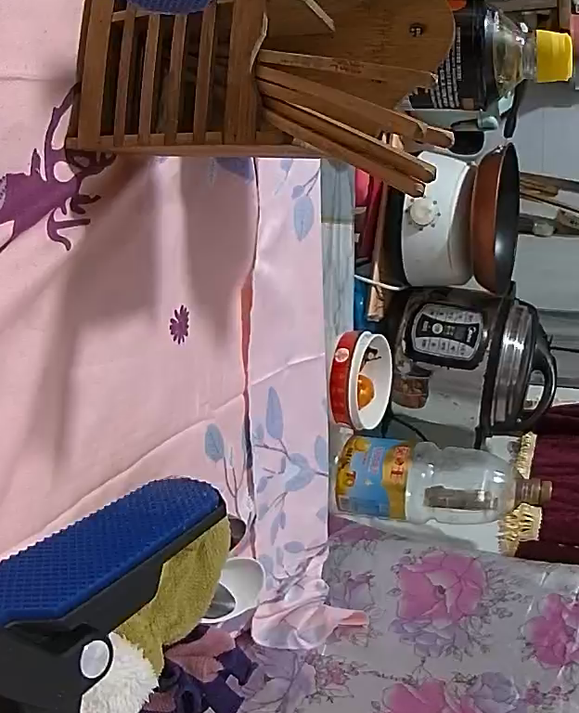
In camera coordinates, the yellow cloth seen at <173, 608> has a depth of 328 mm.
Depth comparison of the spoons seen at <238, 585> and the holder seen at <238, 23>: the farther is the spoons.
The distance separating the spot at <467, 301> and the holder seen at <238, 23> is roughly 749 mm.
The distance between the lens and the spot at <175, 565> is 337 mm.
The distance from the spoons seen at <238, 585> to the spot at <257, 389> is 182 mm.
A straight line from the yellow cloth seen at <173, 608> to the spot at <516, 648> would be 393 mm long.
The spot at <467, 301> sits 907 mm from the camera.
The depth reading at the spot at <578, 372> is 2082 mm.
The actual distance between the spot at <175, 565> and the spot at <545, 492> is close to 505 mm.
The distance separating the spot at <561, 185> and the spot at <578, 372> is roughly 787 mm.
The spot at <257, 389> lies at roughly 529 mm from the camera.
